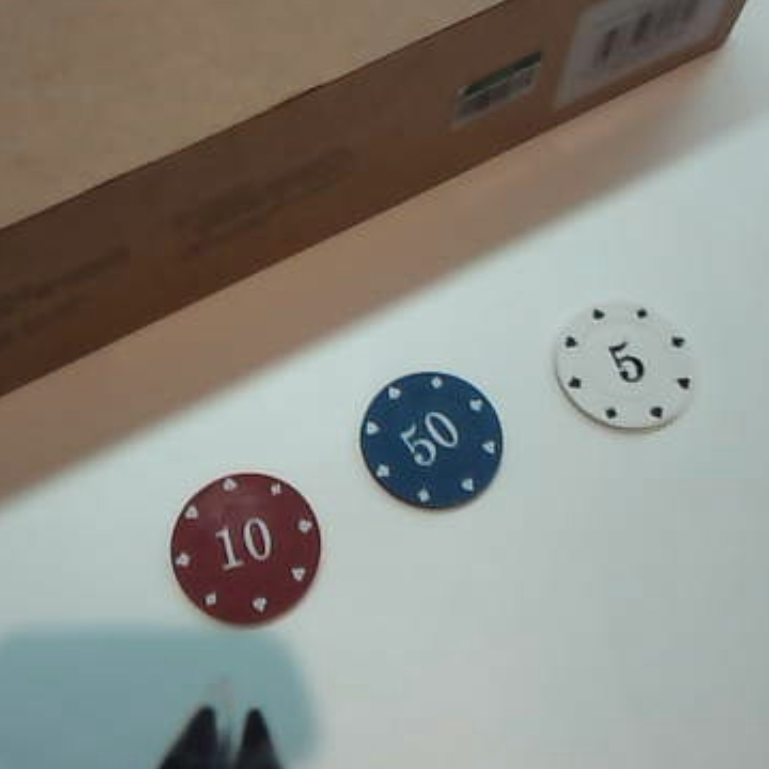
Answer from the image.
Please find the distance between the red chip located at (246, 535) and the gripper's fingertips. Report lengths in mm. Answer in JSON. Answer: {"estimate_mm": 157}
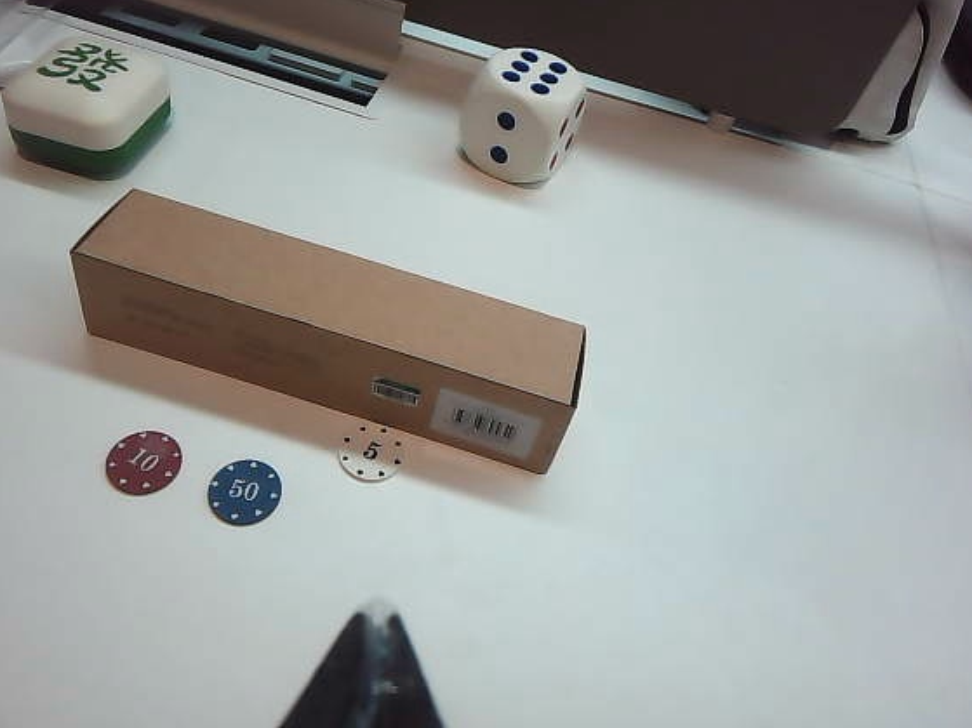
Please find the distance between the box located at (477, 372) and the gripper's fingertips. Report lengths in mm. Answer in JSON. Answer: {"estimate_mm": 337}
